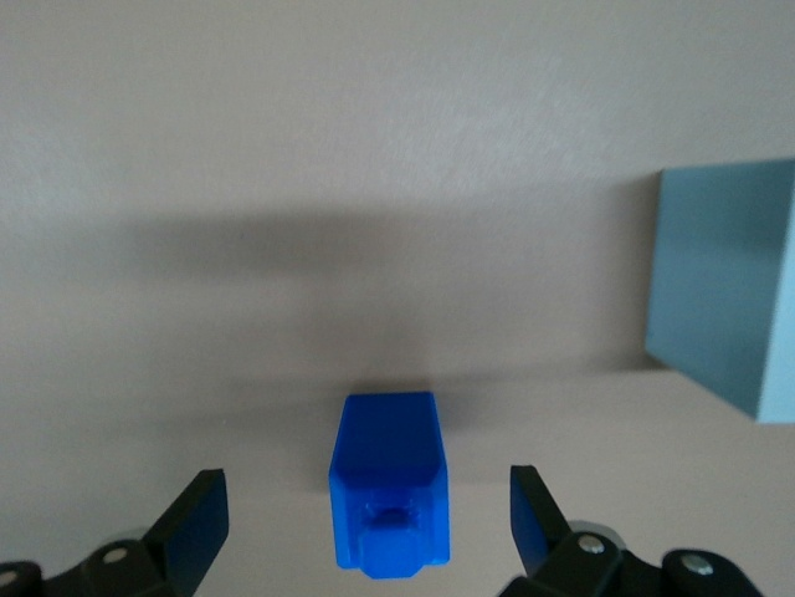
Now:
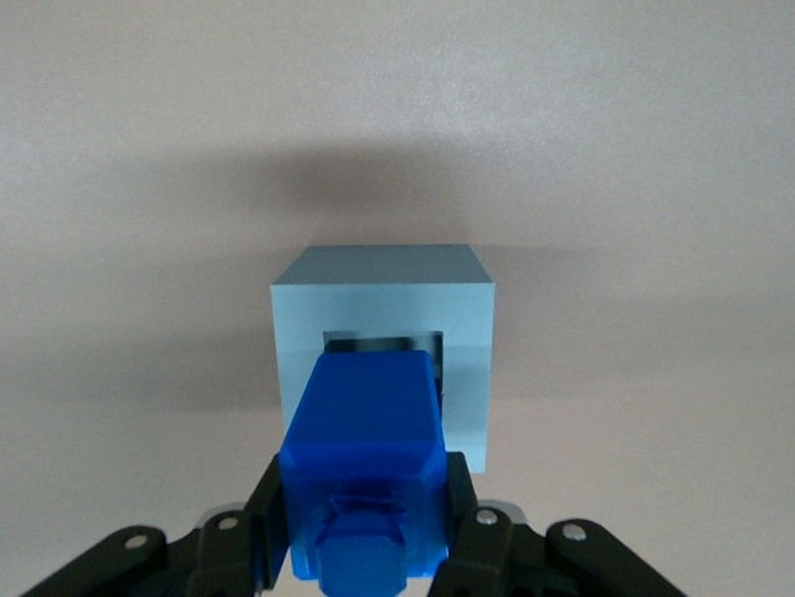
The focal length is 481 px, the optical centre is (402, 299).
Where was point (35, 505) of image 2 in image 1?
[266, 505]
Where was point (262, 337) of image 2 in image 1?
[587, 283]
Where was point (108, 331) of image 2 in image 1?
[400, 277]
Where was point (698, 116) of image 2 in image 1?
out of view
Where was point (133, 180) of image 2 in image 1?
[467, 86]
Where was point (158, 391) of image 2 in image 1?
[447, 353]
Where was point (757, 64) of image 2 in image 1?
out of view
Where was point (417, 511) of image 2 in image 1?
moved
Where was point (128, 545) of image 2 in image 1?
on the gripper
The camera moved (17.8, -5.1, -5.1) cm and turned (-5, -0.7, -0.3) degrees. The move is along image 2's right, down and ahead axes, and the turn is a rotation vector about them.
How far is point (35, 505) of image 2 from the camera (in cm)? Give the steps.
Same point in image 1: (266, 505)
Lens distortion: small
With the camera's turn undone = (266, 505) rotated by (5, 0.7, 0.3) degrees = (276, 456)
Shift in x = 276 - 35 = 241 px
Pixels from centre = 276 - 402 = -126 px
Depth = (focal length * move right - pixels from centre * move ahead) / shift = (481 * 17.8 - (-126) * (-5.1)) / 241 = (8561.8 - 642.6) / 241 = 7919.2 / 241 = 32.9 cm
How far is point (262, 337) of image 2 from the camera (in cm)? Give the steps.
Same point in image 1: (587, 283)
Lens distortion: small
With the camera's turn undone = (587, 283) rotated by (5, 0.7, 0.3) degrees = (595, 242)
Shift in x = 595 - 262 = 333 px
Pixels from centre = 595 - 402 = 193 px
Depth = (focal length * move right - pixels from centre * move ahead) / shift = (481 * 17.8 - 193 * (-5.1)) / 333 = (8561.8 - (-984.3)) / 333 = 9546.1 / 333 = 28.7 cm
